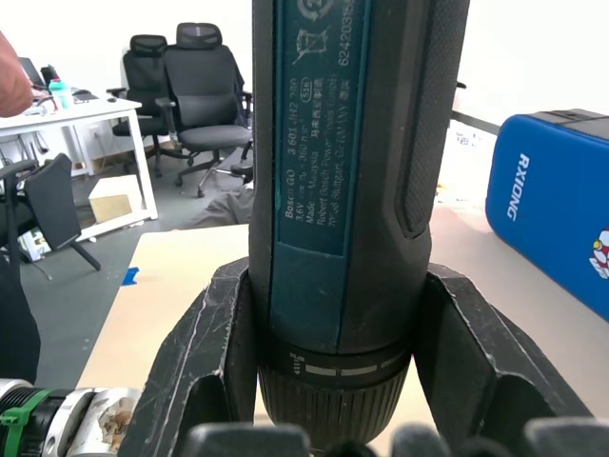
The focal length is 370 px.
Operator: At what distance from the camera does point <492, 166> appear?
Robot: 0.588 m.
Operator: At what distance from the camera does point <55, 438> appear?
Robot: 0.229 m.
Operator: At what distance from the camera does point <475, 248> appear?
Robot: 0.568 m.
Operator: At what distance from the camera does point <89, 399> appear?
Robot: 0.254 m.
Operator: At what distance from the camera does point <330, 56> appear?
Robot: 0.055 m.
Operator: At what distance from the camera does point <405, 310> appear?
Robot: 0.072 m.
